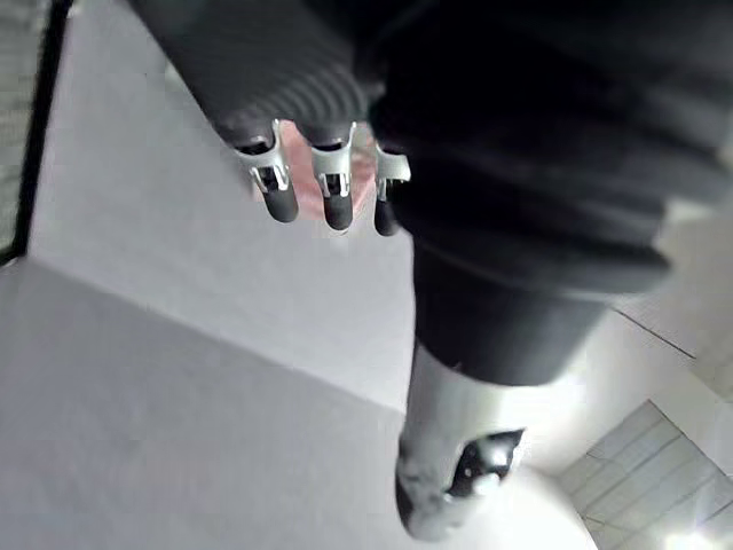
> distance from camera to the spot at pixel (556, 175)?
Somewhere near 5.6 cm.
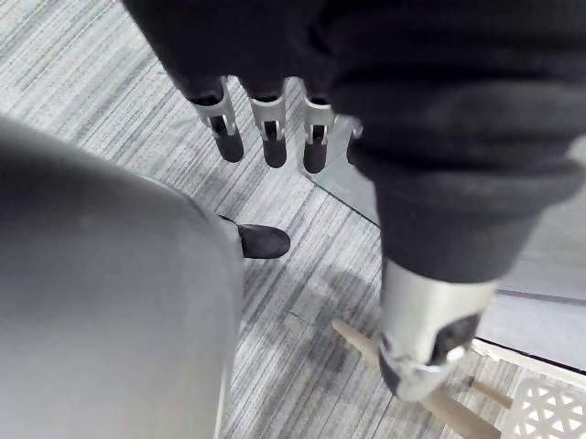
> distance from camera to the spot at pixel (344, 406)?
Somewhere near 55.9 cm.
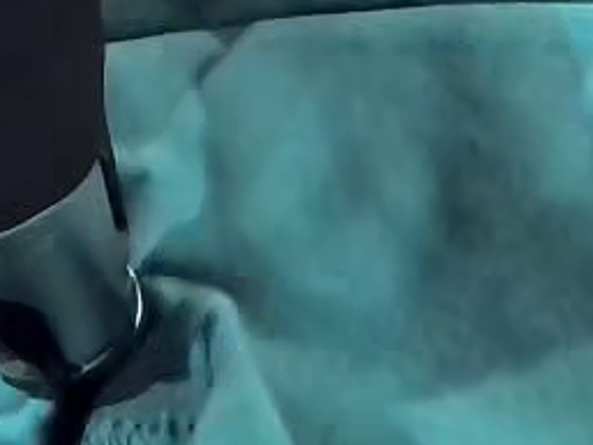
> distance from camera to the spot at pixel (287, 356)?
Somewhere near 9.2 cm.
